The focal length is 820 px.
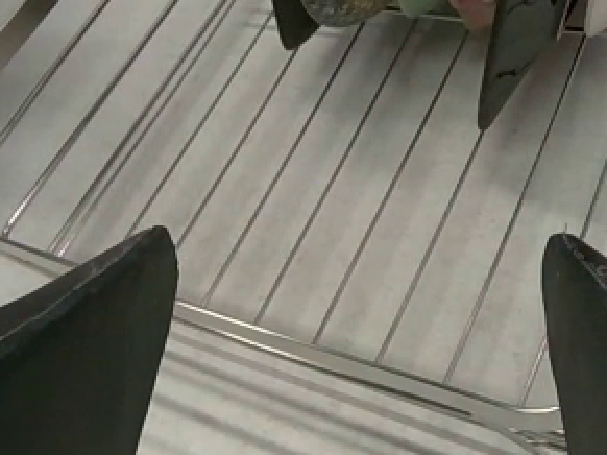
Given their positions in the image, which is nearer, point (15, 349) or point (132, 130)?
point (15, 349)

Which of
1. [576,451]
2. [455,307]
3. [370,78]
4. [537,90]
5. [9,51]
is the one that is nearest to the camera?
[576,451]

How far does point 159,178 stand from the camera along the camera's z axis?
1.519ft

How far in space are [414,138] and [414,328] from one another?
104mm

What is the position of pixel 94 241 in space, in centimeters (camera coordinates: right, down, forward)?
(-11.1, 0.6, 45.4)

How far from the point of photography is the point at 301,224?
1.343 feet

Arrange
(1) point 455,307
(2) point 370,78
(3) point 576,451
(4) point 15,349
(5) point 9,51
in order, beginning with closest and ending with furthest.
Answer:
(4) point 15,349, (3) point 576,451, (1) point 455,307, (2) point 370,78, (5) point 9,51

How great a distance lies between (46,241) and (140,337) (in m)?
0.353

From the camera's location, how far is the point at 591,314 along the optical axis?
0.114 meters

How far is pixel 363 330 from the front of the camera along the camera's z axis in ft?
1.197

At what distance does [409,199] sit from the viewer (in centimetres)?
39.3

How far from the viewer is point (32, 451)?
96 millimetres

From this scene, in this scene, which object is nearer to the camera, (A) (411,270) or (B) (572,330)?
(B) (572,330)

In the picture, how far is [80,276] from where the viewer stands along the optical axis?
0.401 ft

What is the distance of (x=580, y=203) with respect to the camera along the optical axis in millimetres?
357

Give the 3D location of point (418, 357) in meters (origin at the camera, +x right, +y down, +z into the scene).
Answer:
(0.049, 0.055, 0.348)

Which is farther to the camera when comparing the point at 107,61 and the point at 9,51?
the point at 9,51

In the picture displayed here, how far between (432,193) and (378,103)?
70 mm

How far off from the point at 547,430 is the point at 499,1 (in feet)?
0.533

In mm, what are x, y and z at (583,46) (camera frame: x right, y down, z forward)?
(141, -91, 394)

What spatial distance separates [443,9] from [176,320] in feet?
0.633

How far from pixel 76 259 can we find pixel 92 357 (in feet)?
1.150

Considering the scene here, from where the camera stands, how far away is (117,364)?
12.4cm
